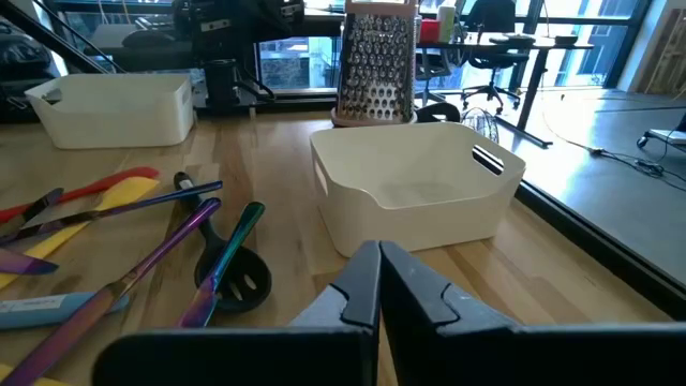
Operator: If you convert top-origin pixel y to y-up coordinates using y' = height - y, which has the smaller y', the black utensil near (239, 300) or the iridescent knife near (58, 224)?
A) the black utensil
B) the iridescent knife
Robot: A) the black utensil
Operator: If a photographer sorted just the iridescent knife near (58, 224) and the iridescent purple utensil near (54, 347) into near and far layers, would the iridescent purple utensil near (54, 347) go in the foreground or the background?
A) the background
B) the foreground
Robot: B) the foreground
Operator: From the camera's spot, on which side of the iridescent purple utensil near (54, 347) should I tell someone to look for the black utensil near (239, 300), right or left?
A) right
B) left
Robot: A) right
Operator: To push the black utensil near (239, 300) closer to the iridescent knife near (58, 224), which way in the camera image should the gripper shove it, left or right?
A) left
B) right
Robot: A) left
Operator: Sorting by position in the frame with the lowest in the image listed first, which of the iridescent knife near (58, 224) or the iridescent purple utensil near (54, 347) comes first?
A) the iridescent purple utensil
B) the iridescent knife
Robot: A) the iridescent purple utensil
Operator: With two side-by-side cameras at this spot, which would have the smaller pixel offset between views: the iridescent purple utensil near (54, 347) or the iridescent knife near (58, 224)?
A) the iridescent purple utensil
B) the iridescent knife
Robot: B) the iridescent knife
